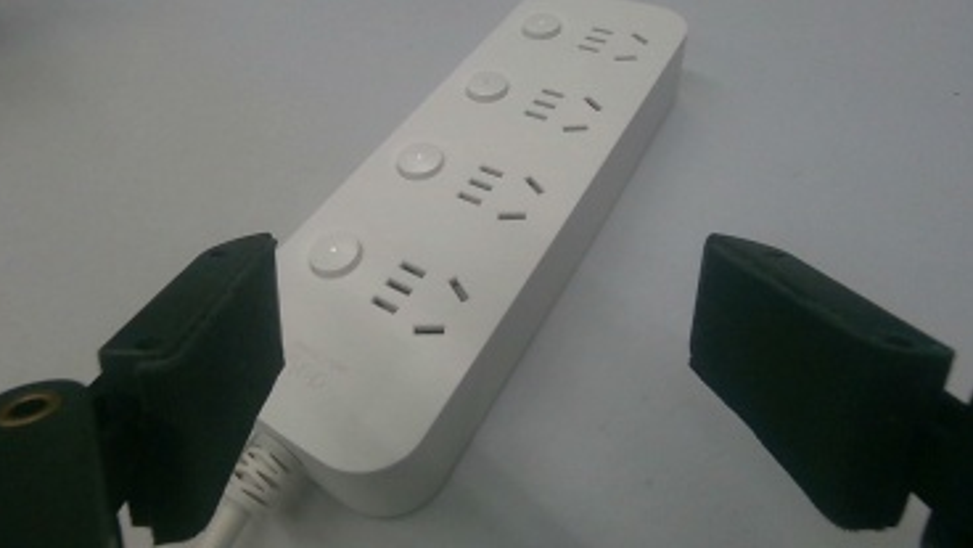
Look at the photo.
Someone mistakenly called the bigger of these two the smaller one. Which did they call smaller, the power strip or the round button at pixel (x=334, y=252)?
The power strip.
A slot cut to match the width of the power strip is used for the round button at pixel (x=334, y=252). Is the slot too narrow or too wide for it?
Too wide.
